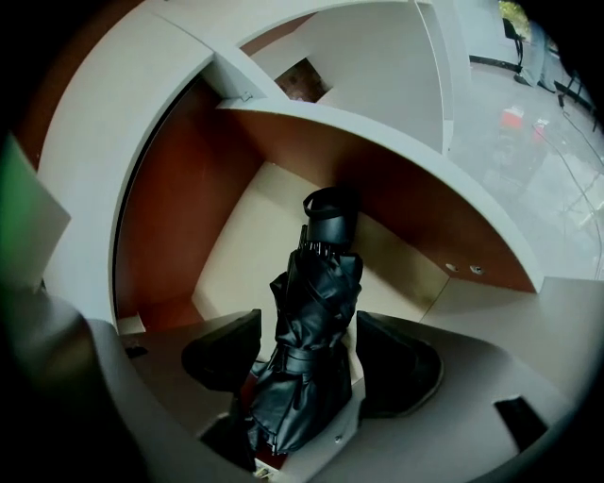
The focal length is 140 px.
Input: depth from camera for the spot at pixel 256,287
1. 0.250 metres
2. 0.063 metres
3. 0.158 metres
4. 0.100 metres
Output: 3.
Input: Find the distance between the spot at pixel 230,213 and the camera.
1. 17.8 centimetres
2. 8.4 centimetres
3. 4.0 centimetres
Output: 1.
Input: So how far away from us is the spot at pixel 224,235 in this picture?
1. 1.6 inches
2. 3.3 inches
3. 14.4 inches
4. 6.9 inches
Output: 4.
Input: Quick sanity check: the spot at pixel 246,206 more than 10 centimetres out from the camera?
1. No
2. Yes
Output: 2.
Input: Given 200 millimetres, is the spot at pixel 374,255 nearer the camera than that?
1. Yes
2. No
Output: 1.
